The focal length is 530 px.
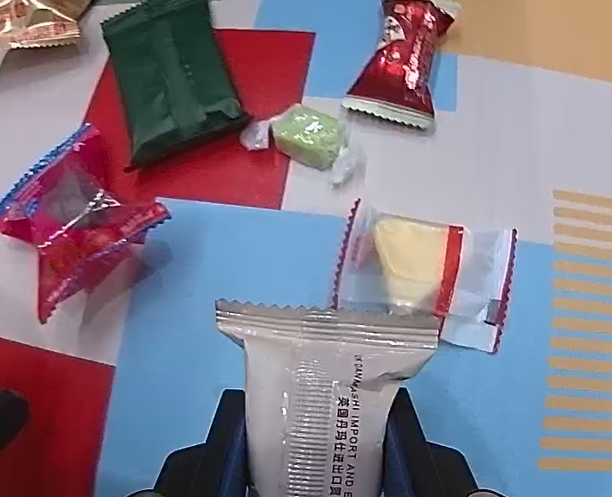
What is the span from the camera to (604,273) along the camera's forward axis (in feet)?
0.575

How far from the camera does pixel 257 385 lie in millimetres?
109

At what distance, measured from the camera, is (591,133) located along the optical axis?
19.4 cm

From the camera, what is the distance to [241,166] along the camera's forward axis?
20.3 centimetres

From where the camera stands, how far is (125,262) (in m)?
0.195

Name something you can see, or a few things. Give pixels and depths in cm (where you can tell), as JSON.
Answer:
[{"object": "silver-white snack packet", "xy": [318, 418], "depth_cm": 10.6}, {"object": "patterned tablecloth", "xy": [610, 151], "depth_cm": 19.1}, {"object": "clear cheese packet", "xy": [420, 262]}]

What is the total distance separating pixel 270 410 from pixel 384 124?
13.2 centimetres

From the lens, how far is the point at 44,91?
0.228 m

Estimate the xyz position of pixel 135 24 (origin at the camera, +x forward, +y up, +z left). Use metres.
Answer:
(0.225, 0.105, 0.080)

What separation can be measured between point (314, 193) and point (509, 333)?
3.40 inches

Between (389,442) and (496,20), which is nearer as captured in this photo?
(389,442)

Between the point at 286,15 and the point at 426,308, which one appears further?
the point at 286,15

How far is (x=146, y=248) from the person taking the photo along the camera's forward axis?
19.5cm

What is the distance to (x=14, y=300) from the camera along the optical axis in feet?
0.638

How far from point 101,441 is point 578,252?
187 millimetres

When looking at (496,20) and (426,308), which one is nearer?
(426,308)

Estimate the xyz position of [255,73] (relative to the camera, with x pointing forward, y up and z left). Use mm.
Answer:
(216, 74, 21)

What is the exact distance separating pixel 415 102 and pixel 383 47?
0.025m
